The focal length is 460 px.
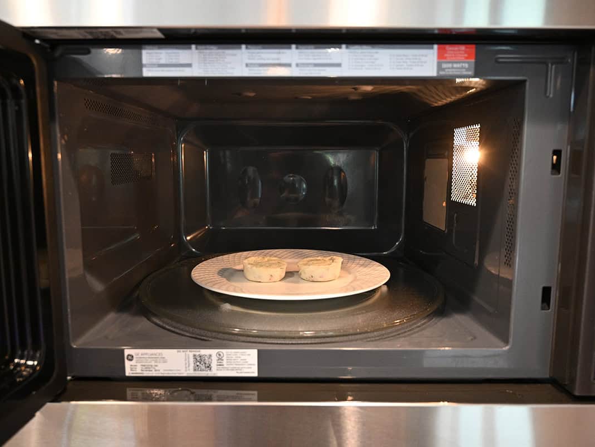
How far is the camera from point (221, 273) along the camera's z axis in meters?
0.91

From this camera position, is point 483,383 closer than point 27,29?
No

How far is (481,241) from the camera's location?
76cm

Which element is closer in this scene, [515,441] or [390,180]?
[515,441]

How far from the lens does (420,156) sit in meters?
1.09

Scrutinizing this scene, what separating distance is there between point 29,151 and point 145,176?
17.7 inches

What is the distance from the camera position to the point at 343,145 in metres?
1.22

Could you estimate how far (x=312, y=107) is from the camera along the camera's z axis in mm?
1025

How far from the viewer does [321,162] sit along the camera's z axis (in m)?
1.22

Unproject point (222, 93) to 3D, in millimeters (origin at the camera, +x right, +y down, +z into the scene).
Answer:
(-130, -225, 787)

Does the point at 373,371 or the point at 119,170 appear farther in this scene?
the point at 119,170

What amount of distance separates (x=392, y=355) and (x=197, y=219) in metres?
0.74

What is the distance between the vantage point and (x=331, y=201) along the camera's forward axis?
1.24m

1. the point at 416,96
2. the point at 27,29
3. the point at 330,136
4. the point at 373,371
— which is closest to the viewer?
the point at 27,29

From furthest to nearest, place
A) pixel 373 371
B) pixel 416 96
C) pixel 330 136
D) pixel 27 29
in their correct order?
pixel 330 136 > pixel 416 96 > pixel 373 371 > pixel 27 29

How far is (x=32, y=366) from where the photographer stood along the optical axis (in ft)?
1.85

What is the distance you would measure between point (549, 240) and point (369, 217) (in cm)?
65

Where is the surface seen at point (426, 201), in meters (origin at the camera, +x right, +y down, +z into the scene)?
(0.30, -0.05, 1.06)

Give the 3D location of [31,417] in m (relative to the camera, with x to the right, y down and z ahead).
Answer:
(-0.33, 0.24, 0.56)

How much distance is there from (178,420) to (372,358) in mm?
271

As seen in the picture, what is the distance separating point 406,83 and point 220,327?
435 mm

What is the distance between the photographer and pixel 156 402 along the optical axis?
1.93 ft

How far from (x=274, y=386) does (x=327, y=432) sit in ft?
0.31
